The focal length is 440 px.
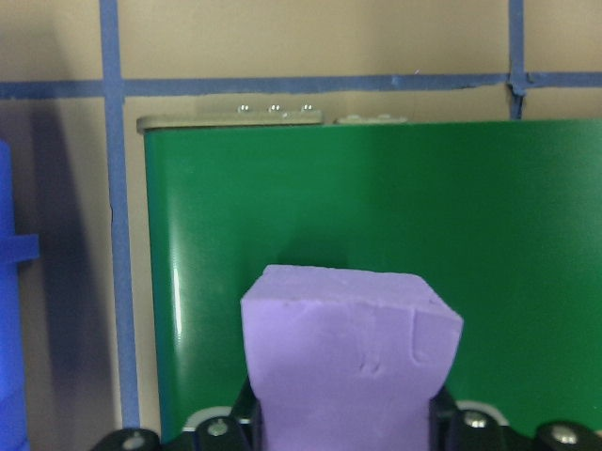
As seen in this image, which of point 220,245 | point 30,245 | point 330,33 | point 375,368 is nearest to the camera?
point 375,368

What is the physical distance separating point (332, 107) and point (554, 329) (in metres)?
0.164

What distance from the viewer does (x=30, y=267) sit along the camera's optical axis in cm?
24.6

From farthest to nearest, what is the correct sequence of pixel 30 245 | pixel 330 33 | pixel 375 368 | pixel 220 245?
pixel 330 33
pixel 30 245
pixel 220 245
pixel 375 368

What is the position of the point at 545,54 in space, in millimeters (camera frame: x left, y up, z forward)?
(-148, 105, 266)

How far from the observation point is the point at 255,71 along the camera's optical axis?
253 mm

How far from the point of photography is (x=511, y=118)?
266 mm

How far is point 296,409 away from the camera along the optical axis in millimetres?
128

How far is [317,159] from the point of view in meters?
0.188

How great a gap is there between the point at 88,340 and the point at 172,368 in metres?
0.093

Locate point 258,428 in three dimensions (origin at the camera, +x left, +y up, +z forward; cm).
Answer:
(1.3, -5.9, 12.5)

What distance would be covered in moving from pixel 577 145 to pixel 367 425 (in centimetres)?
15.9

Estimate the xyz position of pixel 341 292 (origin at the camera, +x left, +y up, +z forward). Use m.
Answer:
(-0.011, -0.020, 0.132)

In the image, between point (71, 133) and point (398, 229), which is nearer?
point (398, 229)

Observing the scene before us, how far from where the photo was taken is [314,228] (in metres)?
0.189

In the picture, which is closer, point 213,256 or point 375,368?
point 375,368

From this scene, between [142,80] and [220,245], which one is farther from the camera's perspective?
[142,80]

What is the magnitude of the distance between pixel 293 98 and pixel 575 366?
0.657ft

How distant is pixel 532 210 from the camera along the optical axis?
0.198 metres

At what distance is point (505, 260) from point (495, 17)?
159 mm

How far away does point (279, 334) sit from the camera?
0.413ft

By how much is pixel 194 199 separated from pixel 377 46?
0.150 meters

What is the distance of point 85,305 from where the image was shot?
0.249m
